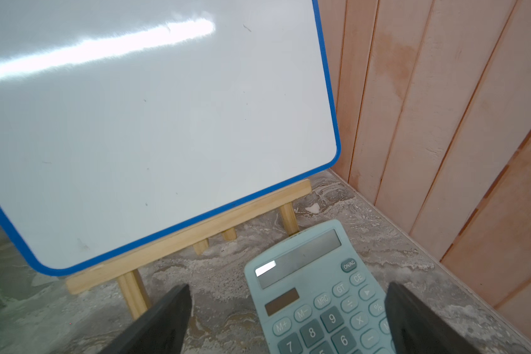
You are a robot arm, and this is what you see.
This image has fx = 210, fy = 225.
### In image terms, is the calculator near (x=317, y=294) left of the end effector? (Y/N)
N

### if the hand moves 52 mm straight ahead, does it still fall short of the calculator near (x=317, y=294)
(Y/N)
Y

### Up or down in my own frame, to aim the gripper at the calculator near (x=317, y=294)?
down

